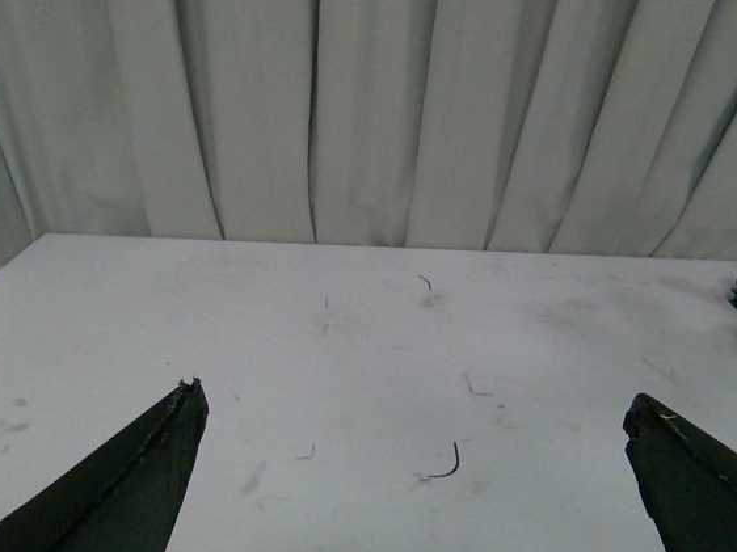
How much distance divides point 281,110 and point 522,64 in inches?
10.49

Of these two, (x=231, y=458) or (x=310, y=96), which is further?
(x=310, y=96)

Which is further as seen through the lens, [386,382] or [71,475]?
[386,382]

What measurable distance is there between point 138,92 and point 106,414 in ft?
1.123

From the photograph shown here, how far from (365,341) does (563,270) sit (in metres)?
0.300

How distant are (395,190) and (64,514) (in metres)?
0.601

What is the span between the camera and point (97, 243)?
2.230 ft

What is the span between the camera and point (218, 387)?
0.464 meters

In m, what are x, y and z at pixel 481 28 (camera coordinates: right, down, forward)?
(0.115, -0.251, 0.529)

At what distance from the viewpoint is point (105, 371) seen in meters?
0.477

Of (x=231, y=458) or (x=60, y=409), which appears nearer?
(x=231, y=458)

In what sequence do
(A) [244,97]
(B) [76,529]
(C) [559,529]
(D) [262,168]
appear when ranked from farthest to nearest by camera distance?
(D) [262,168], (A) [244,97], (C) [559,529], (B) [76,529]

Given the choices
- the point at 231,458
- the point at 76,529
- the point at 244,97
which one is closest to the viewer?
the point at 76,529

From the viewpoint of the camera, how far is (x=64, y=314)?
0.549 m

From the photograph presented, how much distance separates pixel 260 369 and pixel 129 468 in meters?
0.424

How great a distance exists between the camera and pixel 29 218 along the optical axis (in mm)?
666

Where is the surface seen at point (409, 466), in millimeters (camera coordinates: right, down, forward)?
(31, 145, 398)

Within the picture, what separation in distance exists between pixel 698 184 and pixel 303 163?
0.481 m

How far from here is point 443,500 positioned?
0.374 m

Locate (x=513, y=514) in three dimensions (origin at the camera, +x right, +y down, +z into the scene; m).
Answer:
(0.102, 0.168, 0.367)

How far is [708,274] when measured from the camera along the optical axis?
26.76 inches

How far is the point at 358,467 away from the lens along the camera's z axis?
0.395m

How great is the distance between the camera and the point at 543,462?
408 millimetres
